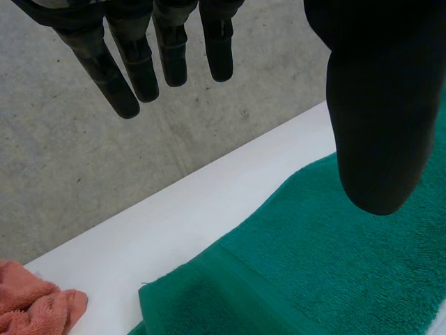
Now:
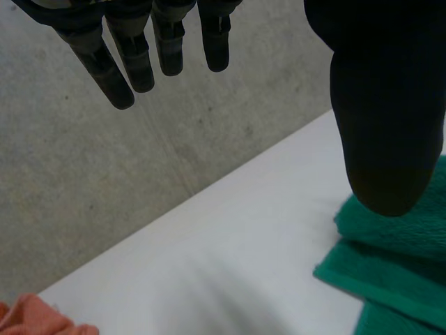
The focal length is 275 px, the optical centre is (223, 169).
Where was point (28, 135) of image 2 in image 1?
[14, 96]
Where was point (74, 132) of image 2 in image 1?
[65, 99]
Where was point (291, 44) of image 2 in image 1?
[291, 31]
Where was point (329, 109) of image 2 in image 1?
[324, 102]
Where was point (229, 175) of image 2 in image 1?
[224, 157]
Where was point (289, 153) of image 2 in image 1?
[285, 137]
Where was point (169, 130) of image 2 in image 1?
[165, 105]
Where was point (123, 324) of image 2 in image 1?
[114, 291]
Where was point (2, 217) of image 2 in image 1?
out of view
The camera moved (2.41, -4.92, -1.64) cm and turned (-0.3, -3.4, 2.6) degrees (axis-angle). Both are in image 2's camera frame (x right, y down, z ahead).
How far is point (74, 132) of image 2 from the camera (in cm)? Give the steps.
In image 1: (65, 99)
Lens distortion: small
Without the rotation = (65, 99) rotated by (0.3, 3.4, -2.6) degrees = (83, 106)
Shift in y = 106 - 132 = -26 px
Pixels from centre = 106 - 169 = -63 px
Depth = (focal length * move down - pixels from centre * move ahead) / shift = (275 * (-4.92) - (-63) * (-1.64)) / (-26) = (-1353 - 103.32) / (-26) = -1456.32 / (-26) = 56.0 cm
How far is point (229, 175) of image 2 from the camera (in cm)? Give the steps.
In image 1: (224, 157)
Lens distortion: small
Without the rotation = (224, 157) rotated by (0.3, 3.4, -2.6) degrees = (240, 155)
Shift in y = 155 - 175 = -20 px
Pixels from centre = 155 - 169 = -14 px
Depth = (focal length * move down - pixels from centre * move ahead) / shift = (275 * (-4.92) - (-14) * (-1.64)) / (-20) = (-1353 - 22.96) / (-20) = -1375.96 / (-20) = 68.8 cm
